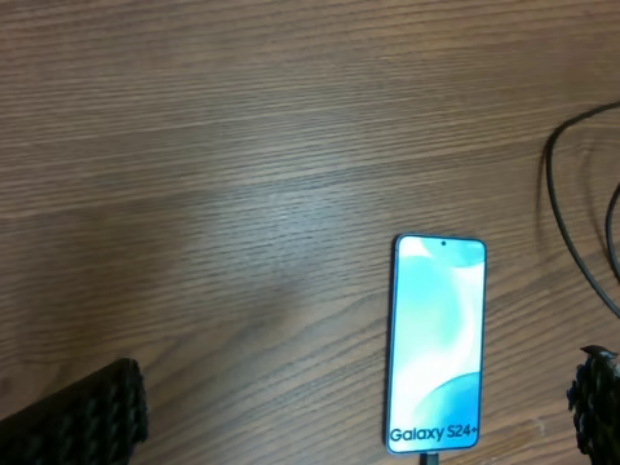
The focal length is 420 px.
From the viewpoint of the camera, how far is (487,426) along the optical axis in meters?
0.32

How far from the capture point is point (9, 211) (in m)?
0.26

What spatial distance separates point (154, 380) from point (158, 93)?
18.2 centimetres

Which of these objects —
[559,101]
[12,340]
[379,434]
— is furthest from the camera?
[559,101]

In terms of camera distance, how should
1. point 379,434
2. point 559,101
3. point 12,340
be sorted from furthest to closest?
point 559,101, point 379,434, point 12,340

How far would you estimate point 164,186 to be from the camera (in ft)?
0.91

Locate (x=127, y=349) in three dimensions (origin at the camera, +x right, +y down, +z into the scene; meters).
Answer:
(-0.112, 0.072, 0.270)

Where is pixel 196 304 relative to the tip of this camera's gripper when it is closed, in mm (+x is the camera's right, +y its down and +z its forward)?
(-80, 12, 184)

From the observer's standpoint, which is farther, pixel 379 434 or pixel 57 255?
pixel 379 434

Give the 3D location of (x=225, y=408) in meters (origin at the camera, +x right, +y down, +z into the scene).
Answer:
(-0.055, 0.115, 0.280)

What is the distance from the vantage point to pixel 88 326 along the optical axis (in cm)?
26.6

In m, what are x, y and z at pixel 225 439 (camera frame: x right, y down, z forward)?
(-0.055, 0.136, 0.279)

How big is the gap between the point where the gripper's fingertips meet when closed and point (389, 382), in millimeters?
219

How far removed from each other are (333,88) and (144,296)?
191 millimetres

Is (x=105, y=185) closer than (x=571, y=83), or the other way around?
(x=105, y=185)

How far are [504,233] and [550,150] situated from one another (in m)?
0.08

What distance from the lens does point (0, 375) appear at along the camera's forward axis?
25.6 centimetres

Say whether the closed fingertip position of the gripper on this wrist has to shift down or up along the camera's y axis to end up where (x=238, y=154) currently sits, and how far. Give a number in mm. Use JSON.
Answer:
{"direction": "up", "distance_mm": 86}

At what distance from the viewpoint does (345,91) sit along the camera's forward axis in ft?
1.00

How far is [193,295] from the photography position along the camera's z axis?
278 mm

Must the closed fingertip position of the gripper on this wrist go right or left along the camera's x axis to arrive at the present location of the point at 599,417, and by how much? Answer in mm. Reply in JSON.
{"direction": "right", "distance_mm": 51}

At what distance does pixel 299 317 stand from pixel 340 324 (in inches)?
1.20

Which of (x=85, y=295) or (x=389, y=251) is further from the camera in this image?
(x=389, y=251)

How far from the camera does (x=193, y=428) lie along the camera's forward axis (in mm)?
275

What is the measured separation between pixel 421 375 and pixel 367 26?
26.1 cm

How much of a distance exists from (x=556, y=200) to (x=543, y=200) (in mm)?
11

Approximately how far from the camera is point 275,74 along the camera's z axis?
0.967 ft
